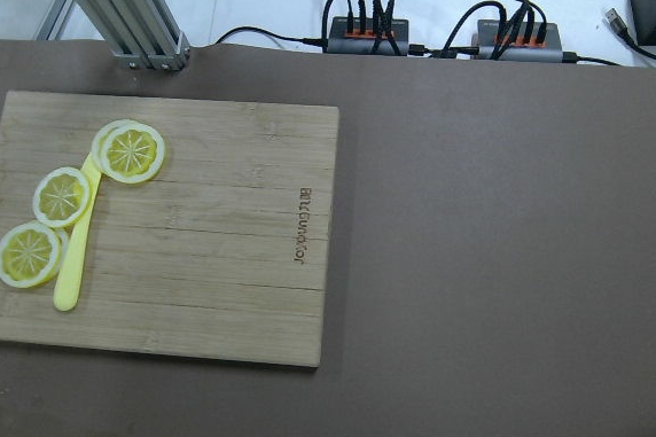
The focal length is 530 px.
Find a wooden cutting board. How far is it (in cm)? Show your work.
Pixel: (207, 257)
Edges: (137, 351), (157, 99)
Apparent span = √((157 - 137)² + (351 - 99)²) = 253 px
Actual span ≈ 23.8 cm
Distance from the camera = focal length · actual span / apparent span = 530 · 23.8 / 253 = 49.9 cm
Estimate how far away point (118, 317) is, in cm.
45.8
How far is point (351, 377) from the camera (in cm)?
44.9
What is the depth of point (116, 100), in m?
0.514
